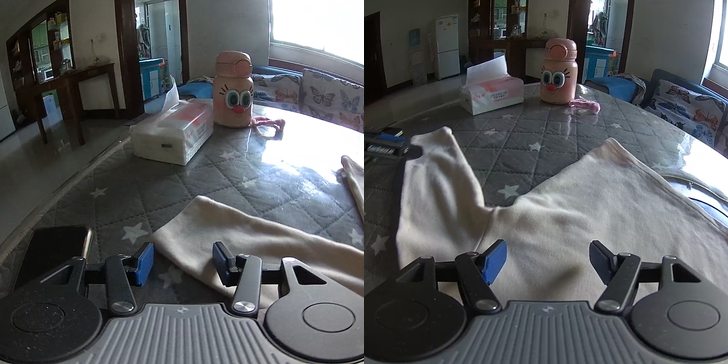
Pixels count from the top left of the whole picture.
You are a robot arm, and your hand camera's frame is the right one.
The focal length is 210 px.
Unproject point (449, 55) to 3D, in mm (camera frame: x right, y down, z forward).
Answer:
(-1991, -2660, 3409)

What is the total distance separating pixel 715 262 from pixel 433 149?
397 mm

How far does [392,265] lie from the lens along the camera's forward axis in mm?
145

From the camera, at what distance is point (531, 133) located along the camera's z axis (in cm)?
33.9

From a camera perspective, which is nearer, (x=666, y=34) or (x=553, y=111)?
(x=553, y=111)

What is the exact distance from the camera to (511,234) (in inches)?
6.85

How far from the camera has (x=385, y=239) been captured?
165 millimetres

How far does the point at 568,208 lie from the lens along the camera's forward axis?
0.208m

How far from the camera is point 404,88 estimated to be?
353.8 cm

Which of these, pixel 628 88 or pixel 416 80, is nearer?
pixel 628 88

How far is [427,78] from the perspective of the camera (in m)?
3.563

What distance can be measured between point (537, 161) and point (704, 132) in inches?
60.09

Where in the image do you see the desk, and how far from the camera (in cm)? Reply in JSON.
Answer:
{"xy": [553, 134], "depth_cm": 34.0}

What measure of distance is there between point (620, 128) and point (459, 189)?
12.49 inches

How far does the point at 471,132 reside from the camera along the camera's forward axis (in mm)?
336

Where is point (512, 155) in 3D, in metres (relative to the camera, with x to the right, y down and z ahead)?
(-0.046, -0.037, 0.285)

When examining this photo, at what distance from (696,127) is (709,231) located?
4.689 ft

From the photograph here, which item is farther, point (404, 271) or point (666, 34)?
point (666, 34)
